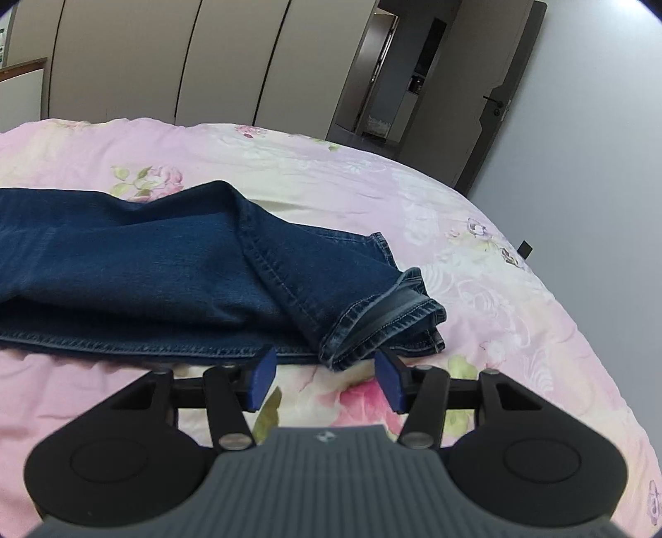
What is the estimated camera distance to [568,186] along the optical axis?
1208mm

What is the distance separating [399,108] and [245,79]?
3.092 m

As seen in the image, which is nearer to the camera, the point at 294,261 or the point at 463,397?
the point at 463,397

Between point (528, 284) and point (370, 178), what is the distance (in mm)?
350

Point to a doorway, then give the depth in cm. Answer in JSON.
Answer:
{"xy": [393, 83], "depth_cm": 343.2}

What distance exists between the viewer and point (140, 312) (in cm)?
18.9

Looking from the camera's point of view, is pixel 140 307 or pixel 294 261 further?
pixel 294 261

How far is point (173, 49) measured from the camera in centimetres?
107.4

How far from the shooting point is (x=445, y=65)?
187.9 cm

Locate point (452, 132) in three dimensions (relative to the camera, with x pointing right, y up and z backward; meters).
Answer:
(0.920, 1.066, -1.907)

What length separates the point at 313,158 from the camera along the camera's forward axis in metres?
0.524

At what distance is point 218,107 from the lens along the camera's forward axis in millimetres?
1352

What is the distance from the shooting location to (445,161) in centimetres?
200.4

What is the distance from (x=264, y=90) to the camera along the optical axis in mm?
1355

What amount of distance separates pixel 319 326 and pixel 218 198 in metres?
0.157

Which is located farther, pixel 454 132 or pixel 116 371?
pixel 454 132

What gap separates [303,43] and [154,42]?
2.532 feet

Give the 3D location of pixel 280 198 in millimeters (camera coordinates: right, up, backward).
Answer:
(-58, 106, -387)
